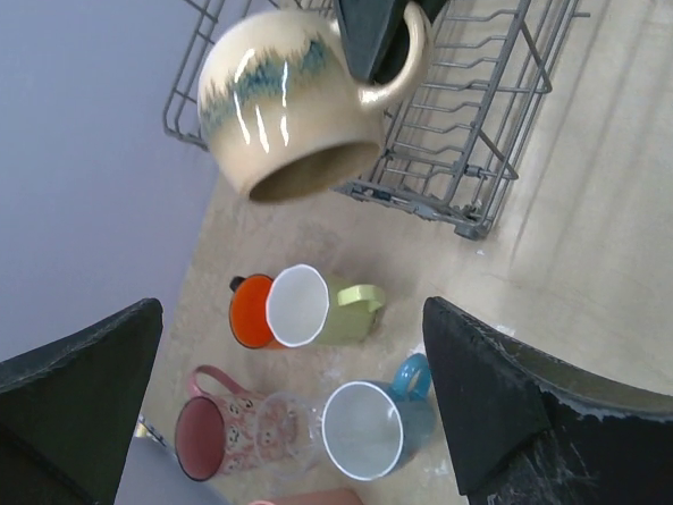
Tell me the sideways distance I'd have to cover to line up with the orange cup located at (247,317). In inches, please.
left by 2.9 in

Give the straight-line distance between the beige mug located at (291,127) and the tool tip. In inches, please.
3.8 in

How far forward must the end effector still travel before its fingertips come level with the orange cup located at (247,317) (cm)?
21.6 cm

